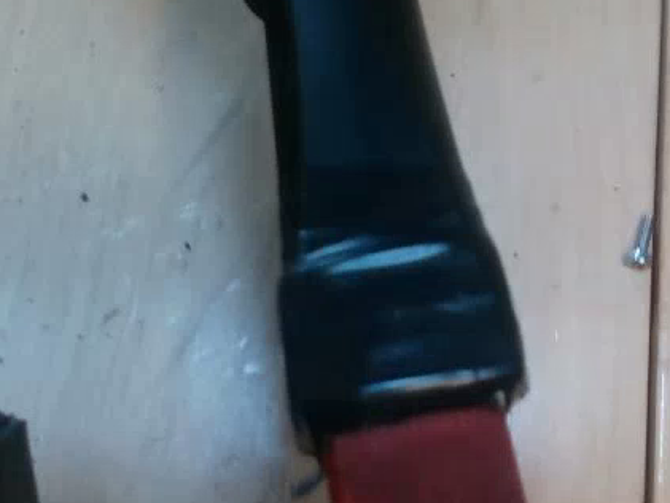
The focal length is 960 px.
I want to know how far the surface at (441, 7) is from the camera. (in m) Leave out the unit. 0.243
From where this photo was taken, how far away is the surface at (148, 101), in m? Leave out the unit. 0.234
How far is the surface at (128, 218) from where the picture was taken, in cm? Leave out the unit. 22.6
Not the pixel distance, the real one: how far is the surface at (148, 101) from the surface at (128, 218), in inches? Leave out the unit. 1.2
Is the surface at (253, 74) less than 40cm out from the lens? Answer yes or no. yes
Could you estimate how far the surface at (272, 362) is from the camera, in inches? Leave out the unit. 8.6
